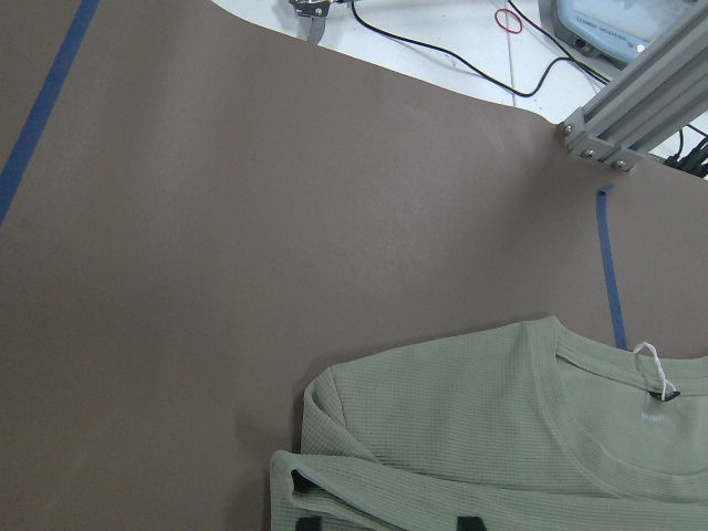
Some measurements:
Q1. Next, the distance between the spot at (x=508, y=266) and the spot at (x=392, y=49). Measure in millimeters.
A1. 334 mm

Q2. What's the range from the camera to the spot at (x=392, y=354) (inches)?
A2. 11.9 in

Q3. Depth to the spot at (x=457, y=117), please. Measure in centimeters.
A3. 40.3 cm

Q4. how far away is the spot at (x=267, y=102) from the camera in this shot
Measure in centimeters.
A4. 34.6 cm

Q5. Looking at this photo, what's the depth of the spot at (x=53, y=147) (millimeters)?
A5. 283 mm

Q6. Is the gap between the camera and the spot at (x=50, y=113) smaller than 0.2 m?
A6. nope

